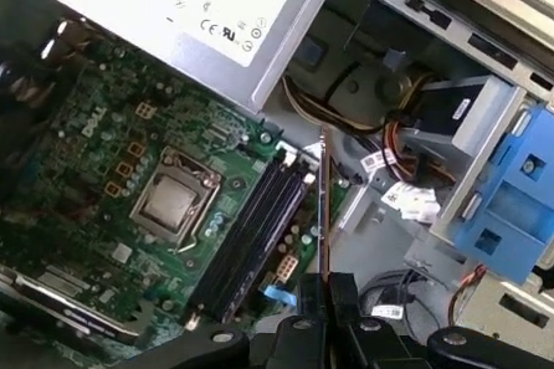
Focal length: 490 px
**What's the length of the vector from the blue drive bracket @ (540, 168) to the processor socket @ (177, 198) in mm? Format: JSON**
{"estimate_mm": 257}

**the processor socket, width
In mm, please. Format: JSON**
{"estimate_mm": 50}

**Could you estimate how far the processor socket is from the camera in mm? Format: JSON**
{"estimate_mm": 385}

**depth from camera for the blue drive bracket @ (540, 168)
In mm, please. Format: JSON**
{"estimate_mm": 245}

